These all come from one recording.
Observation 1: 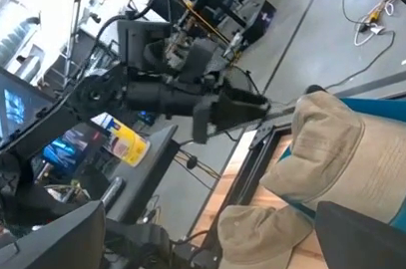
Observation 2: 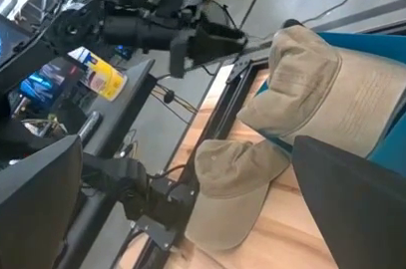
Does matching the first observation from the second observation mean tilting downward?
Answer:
no
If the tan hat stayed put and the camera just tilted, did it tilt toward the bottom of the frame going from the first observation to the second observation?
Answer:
yes
